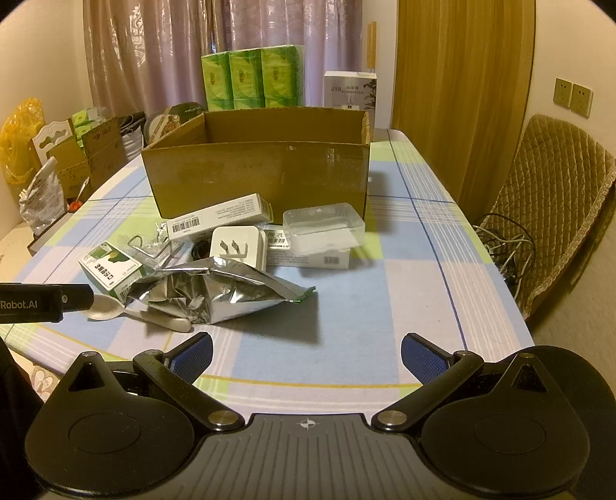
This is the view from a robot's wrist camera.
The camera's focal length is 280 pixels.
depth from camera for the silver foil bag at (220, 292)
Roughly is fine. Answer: about 26 cm
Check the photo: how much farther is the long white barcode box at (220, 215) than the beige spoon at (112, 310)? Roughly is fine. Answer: about 7 cm
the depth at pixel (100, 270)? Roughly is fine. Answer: about 28 cm
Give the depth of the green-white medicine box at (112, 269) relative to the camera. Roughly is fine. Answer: about 28 cm
